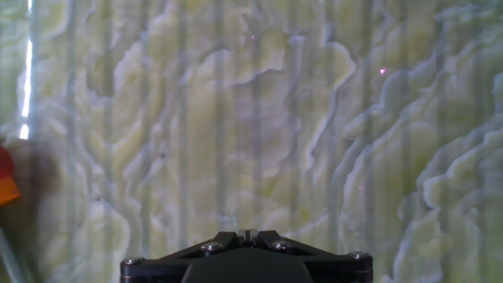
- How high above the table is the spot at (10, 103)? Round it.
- 0 cm.
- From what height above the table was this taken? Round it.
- 37 cm.
